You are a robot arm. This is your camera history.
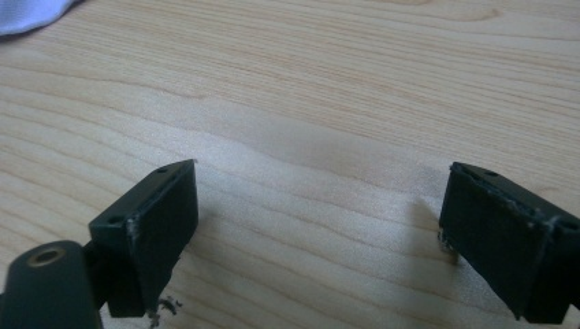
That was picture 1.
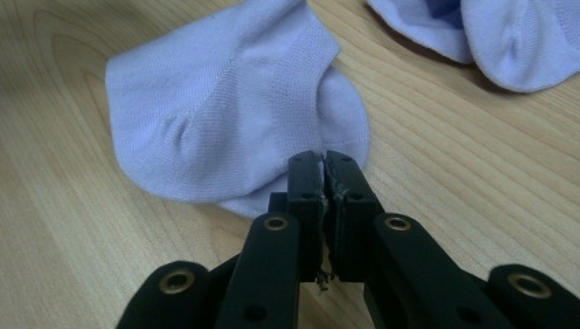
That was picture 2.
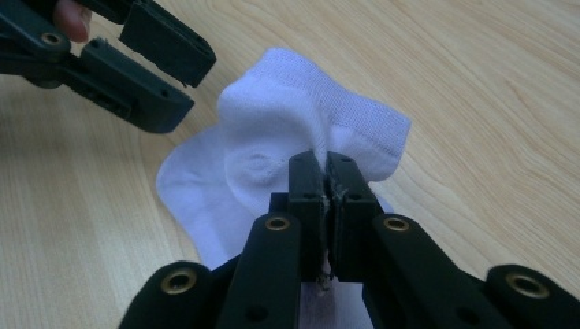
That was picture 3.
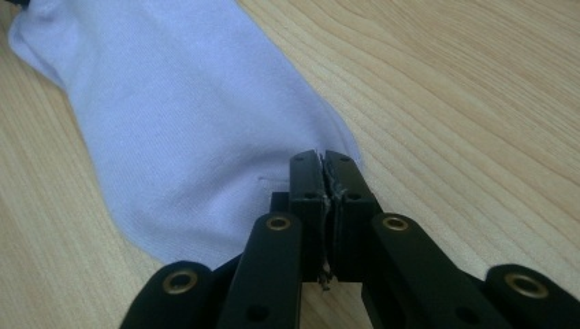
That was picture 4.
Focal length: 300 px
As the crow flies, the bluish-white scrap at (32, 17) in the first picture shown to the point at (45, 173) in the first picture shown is nine centimetres.
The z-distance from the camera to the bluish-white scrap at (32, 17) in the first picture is fourteen centimetres.
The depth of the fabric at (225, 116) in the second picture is ten centimetres.
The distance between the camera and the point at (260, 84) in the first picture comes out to thirteen centimetres.
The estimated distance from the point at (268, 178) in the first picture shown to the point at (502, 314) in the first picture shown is eight centimetres.
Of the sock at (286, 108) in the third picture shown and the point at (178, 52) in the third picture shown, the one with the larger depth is the point at (178, 52) in the third picture shown.
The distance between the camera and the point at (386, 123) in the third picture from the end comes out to thirteen centimetres.
